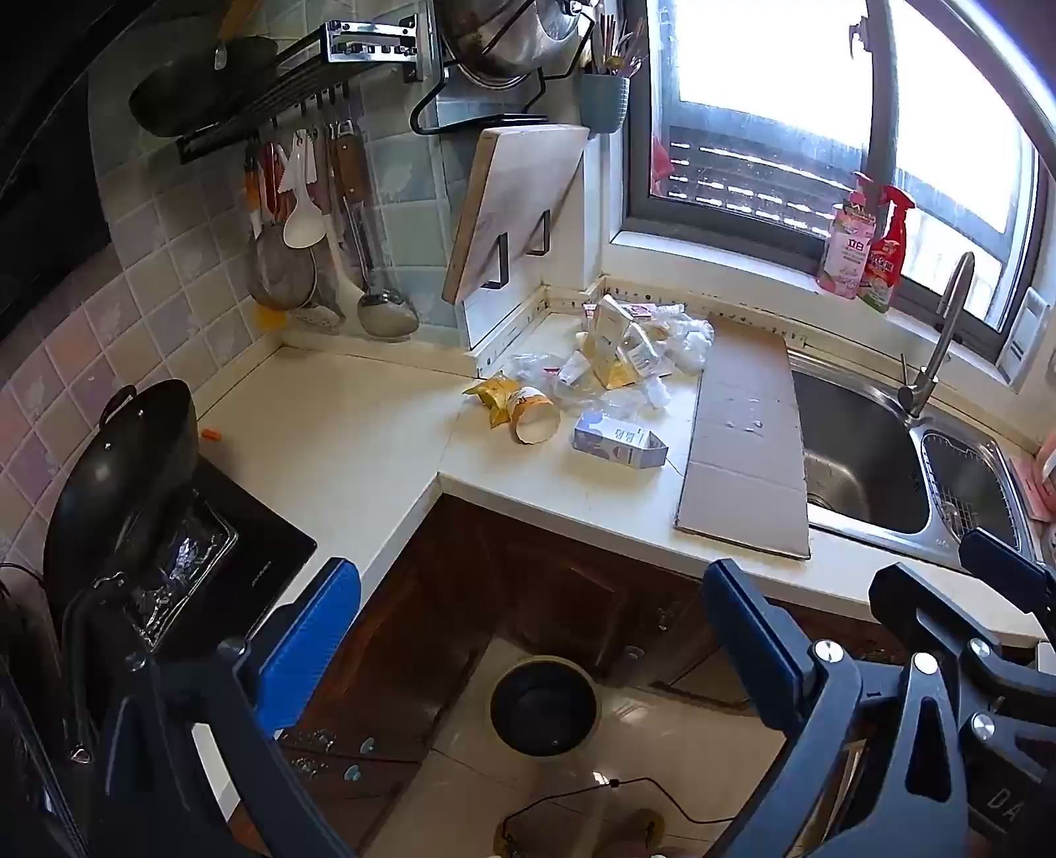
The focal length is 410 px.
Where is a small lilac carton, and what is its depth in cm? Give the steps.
Location: (618, 440)
Opposite edges: (575, 426), (666, 456)
Span in the image = √((666 − 575)² + (456 − 426)²) = 96 px
Actual span ≈ 11.3 cm
Distance from the camera = focal length × actual span ÷ span in the image = 410 × 11.3 ÷ 96 = 48.3 cm
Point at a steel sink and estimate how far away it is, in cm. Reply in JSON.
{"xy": [858, 448], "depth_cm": 63.3}
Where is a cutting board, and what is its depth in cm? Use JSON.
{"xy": [514, 205], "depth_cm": 44.9}
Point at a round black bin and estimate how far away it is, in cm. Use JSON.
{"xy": [544, 706], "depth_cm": 88.2}
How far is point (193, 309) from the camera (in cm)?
54.9
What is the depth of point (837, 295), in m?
0.601
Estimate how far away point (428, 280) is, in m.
0.537
